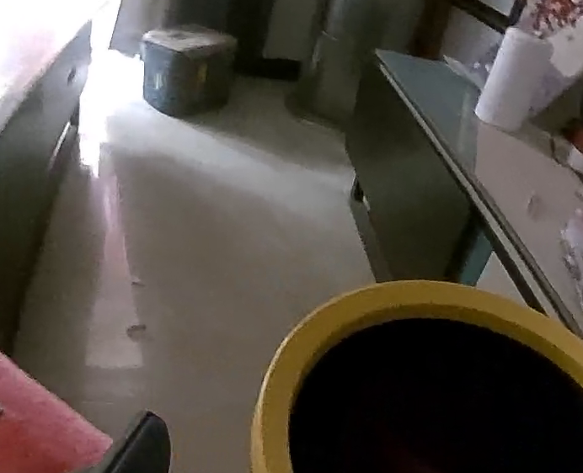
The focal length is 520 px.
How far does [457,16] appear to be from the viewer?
62.05 inches

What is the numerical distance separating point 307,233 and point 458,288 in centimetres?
90.4

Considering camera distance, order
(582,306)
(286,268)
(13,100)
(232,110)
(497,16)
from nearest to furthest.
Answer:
(582,306), (13,100), (286,268), (497,16), (232,110)

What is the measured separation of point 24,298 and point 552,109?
3.713 ft

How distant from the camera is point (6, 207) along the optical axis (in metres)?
0.725

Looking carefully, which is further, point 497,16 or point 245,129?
point 245,129

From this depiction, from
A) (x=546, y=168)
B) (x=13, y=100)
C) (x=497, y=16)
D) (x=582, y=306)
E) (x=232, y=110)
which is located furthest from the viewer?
(x=232, y=110)

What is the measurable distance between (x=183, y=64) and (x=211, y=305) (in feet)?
2.899

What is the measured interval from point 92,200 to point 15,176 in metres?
0.472

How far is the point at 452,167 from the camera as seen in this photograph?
30.77 inches

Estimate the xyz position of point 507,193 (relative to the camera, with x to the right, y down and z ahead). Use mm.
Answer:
(305, -66, 691)

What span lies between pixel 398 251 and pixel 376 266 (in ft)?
0.626

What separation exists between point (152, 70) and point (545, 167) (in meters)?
1.295

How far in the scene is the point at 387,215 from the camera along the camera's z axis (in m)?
1.029

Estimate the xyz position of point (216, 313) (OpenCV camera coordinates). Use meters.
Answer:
(-0.151, 0.149, 1.011)

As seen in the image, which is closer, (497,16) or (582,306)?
(582,306)

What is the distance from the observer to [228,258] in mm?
1148

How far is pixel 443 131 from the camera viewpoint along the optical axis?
837mm

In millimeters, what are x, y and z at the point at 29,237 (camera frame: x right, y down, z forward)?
(-518, -6, 927)

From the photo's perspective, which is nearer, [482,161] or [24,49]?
[482,161]

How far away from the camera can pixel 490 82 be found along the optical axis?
89.6 centimetres

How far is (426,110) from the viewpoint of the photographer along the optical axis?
35.63 inches

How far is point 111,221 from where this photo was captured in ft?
3.873
